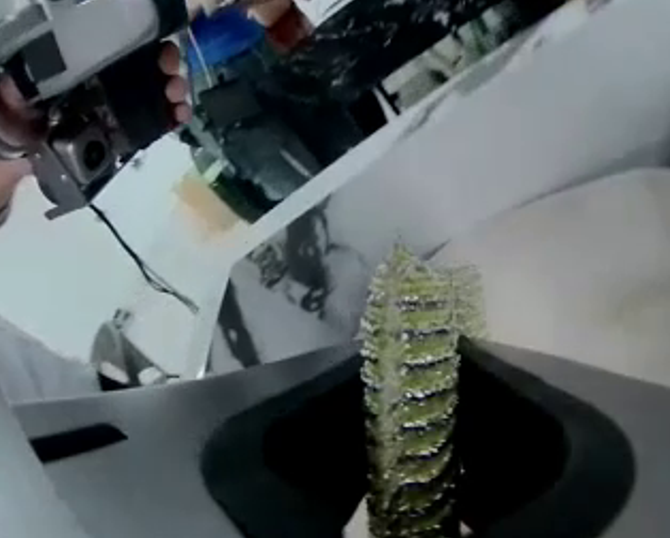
> From the camera's viewpoint, is the ribbed scrubber seen at (415,376) closer in than the spot at (621,278)? Write 1 for yes and 0 for no.
1
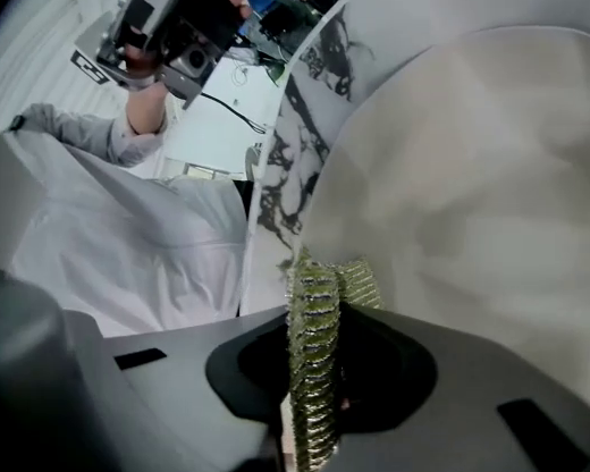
> From the camera's viewpoint, is the spot at (215,75) closer in than the spot at (281,111)? Write 1 for yes and 0 for no.
0
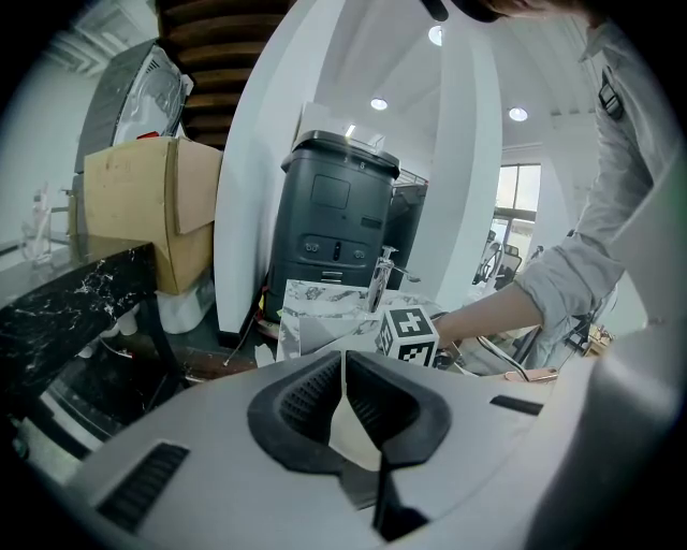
> From the camera's viewpoint, is the spot at (331,299) closer in than the spot at (361,189)? Write 1 for yes and 0 for no.
1
